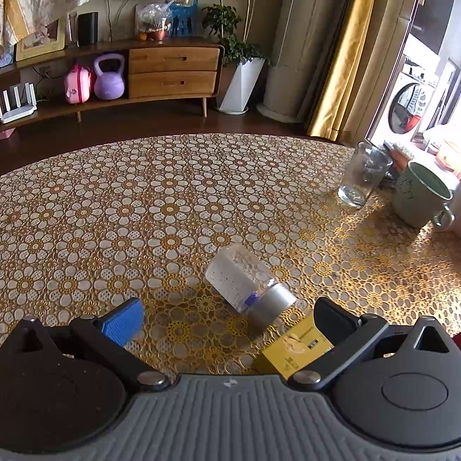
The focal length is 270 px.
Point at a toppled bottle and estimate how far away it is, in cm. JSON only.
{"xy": [242, 279], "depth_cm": 19.4}
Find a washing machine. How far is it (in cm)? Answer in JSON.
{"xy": [410, 102], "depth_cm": 148.9}
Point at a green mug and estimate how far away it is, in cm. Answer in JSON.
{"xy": [419, 195], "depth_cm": 29.6}
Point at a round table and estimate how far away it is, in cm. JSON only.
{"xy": [126, 199], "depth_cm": 28.2}
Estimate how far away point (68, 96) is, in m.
1.074
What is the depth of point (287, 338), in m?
0.173
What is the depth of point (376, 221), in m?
0.330
